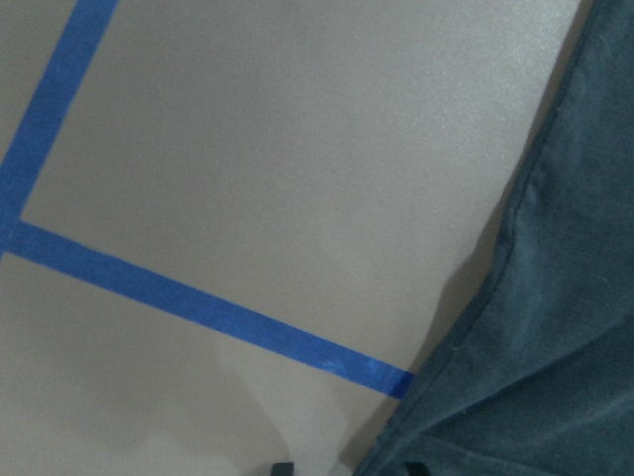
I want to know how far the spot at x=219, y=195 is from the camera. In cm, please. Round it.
15 cm, roughly.

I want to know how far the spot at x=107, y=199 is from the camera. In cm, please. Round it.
14 cm, roughly.

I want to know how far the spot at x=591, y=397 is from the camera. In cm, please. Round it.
17 cm, roughly.

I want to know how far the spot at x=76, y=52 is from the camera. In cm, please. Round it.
14 cm, roughly.

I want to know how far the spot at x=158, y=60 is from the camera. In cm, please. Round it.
14 cm, roughly.

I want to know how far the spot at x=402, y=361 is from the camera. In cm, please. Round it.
16 cm, roughly.

